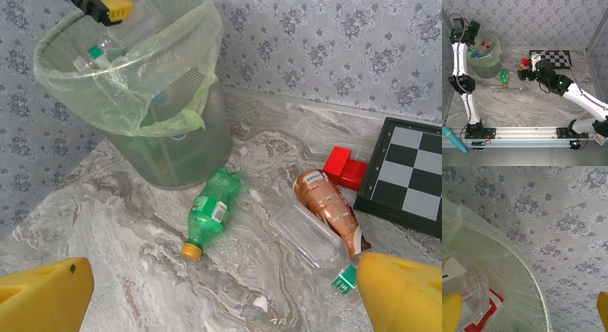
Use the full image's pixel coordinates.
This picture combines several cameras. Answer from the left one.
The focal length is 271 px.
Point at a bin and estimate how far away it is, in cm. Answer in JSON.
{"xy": [173, 152], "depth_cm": 44.0}
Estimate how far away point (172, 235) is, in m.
0.475
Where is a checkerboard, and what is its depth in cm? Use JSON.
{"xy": [407, 180], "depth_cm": 39.8}
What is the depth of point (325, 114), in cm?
57.2
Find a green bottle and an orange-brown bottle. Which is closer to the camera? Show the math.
Green bottle: pixel (214, 209), depth ≈ 42.3 cm
Orange-brown bottle: pixel (331, 207), depth ≈ 38.2 cm
Comparison: 38.2 < 42.3
Closer to the camera: orange-brown bottle
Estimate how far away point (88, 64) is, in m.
0.478
